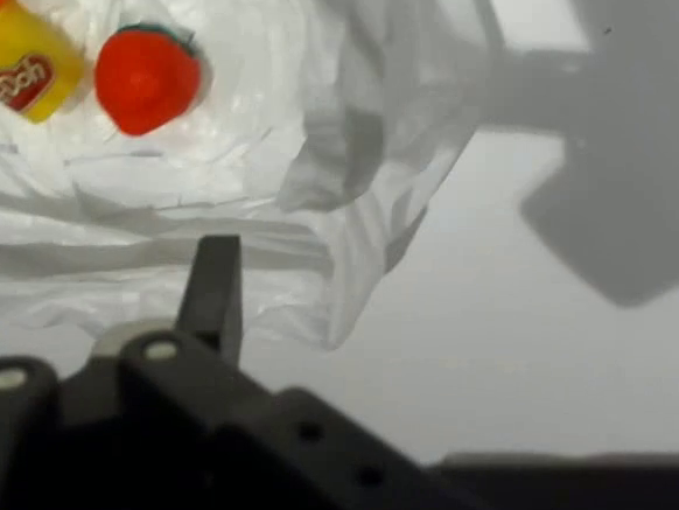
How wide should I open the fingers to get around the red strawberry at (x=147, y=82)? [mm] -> 46
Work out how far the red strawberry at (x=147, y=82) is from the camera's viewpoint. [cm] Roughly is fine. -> 37
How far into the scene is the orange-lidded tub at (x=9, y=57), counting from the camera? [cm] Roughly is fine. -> 37
